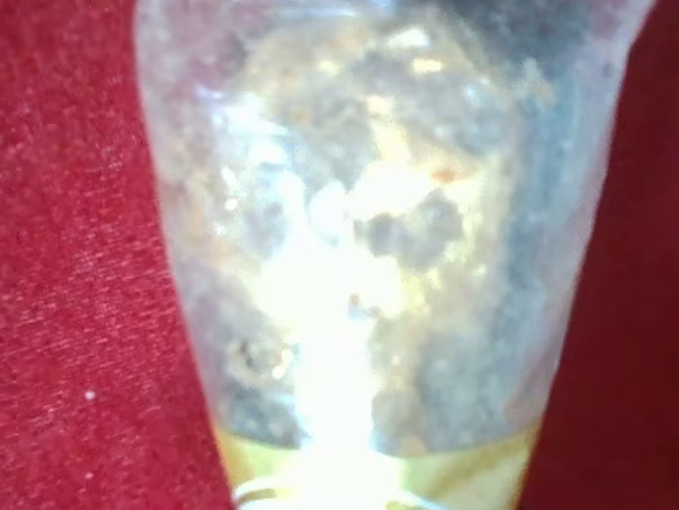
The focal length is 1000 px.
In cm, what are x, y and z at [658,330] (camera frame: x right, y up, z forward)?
(6.1, -1.5, 19.4)

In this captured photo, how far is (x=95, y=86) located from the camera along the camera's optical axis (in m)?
0.18

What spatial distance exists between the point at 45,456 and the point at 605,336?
4.33 inches

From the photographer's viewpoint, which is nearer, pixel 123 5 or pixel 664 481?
pixel 123 5

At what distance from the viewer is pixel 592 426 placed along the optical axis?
19.7 cm

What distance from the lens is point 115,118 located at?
0.18 metres

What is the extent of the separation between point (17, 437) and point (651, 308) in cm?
12.4

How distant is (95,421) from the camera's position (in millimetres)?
191

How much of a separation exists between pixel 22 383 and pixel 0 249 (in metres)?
0.03

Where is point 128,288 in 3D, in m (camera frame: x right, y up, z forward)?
(-0.039, -0.006, 0.186)

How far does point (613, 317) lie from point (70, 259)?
0.10 m

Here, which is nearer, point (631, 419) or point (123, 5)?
point (123, 5)

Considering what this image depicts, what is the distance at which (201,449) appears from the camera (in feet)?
0.64

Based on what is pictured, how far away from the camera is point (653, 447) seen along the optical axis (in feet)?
0.65

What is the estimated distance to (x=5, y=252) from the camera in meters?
0.18

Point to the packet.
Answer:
[385, 237]

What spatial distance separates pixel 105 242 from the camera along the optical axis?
183mm
